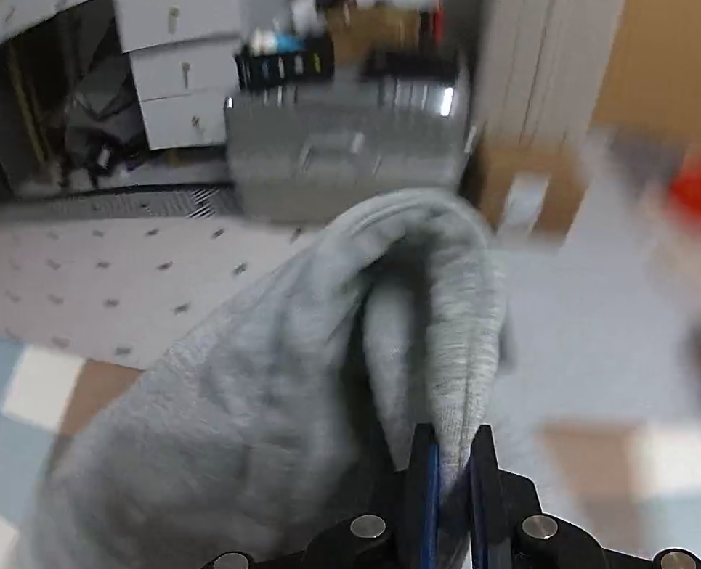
Operator: is pixel (x=318, y=443) nearer to camera compared to pixel (x=349, y=38)
A. Yes
B. No
Robot: A.
Operator: Can you tell how much farther the camera is from pixel (x=311, y=69) than from pixel (x=197, y=520)?
A. 0.80 metres
B. 0.56 metres
C. 1.64 metres
D. 1.14 metres
Robot: B.
Operator: the depth at pixel (x=646, y=73)?
A. 0.79 metres
B. 1.16 metres
C. 0.37 metres
D. 0.54 metres
Robot: B.
Operator: Along the camera's optical axis, how much farther is pixel (x=209, y=120) than pixel (x=243, y=321)?
A. 0.83 metres
B. 1.37 metres
Robot: A.
